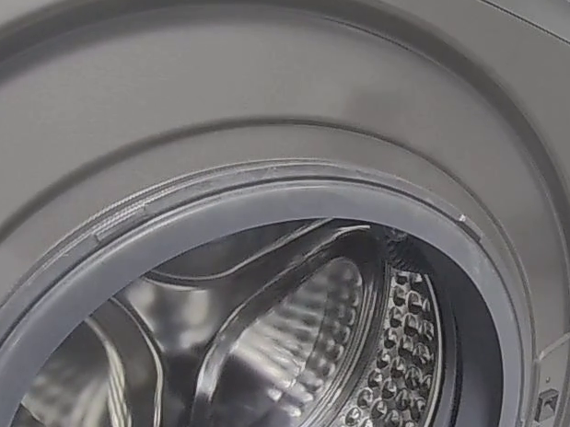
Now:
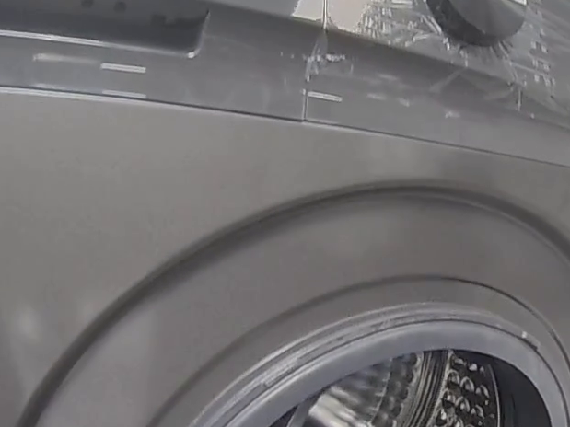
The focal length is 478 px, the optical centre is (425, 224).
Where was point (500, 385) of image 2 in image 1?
[440, 300]
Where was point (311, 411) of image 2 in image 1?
[234, 348]
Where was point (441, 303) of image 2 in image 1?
[352, 159]
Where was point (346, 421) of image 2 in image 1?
[281, 366]
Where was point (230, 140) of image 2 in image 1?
out of view
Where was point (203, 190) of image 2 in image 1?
out of view
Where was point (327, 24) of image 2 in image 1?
out of view
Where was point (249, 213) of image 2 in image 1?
out of view
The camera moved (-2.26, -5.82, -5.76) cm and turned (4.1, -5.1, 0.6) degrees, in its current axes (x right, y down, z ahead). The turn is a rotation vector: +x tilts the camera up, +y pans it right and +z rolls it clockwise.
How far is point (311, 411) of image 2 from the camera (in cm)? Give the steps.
Same point in image 1: (234, 348)
Lens distortion: too large to triangulate
Estimated depth ≈ 55.2 cm
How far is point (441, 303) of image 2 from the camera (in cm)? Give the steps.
Same point in image 1: (352, 159)
Lens distortion: small
Without the rotation = (352, 159) rotated by (-4.1, 5.1, -0.6) degrees = (395, 195)
Shift in y = 195 − 303 = -108 px
Pixels from centre = 195 − 224 = -29 px
Depth = (focal length × move down − pixels from centre × move ahead) / shift = (478 × (-5.82) − (-29) × (-5.76)) / (-108) = (-2781.96 − 167.04) / (-108) = -2949 / (-108) = 27.3 cm
